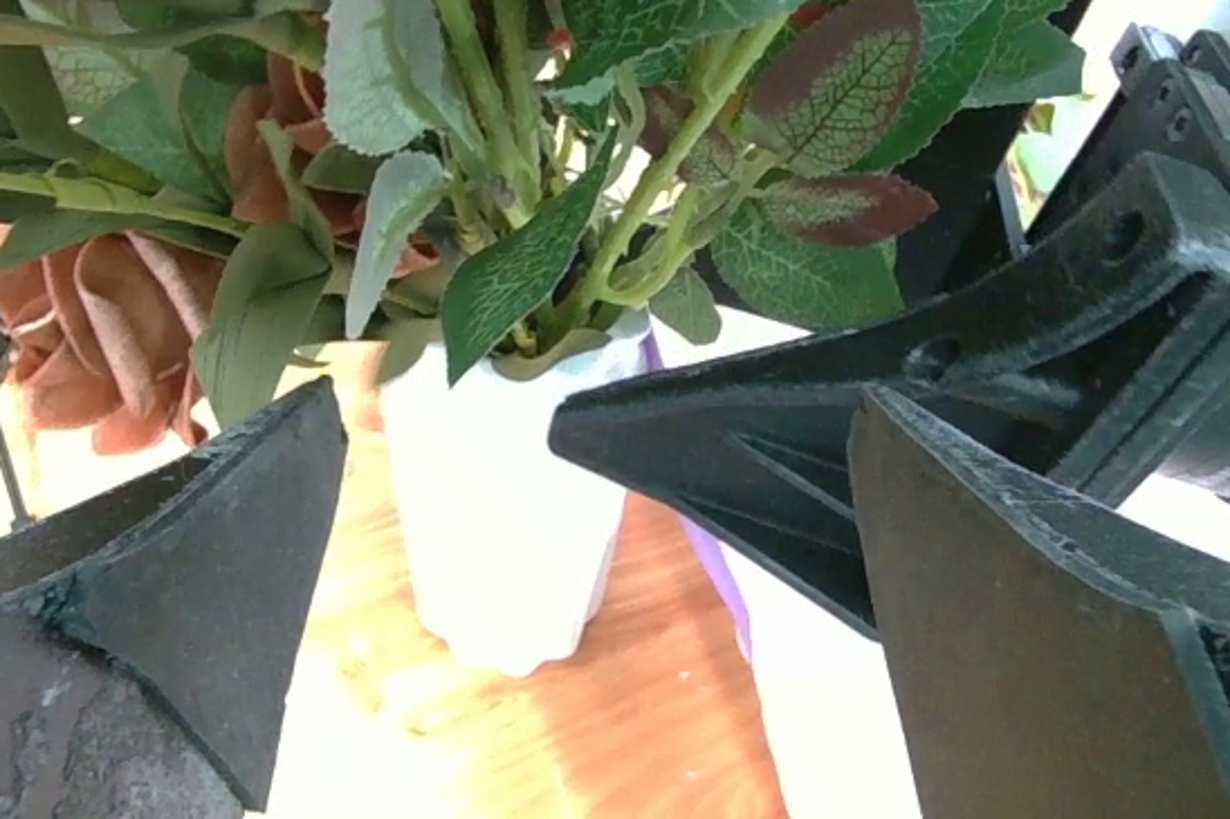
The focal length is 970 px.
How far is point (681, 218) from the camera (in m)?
0.197
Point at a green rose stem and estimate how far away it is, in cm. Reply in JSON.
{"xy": [88, 196], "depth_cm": 12.1}
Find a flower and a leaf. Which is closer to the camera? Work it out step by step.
Flower: pixel (102, 308), depth: about 14.0 cm
Leaf: pixel (829, 95), depth: about 16.1 cm
Depths: 14.0 < 16.1
Closer: flower
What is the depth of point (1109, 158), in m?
0.166
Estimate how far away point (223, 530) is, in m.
0.101
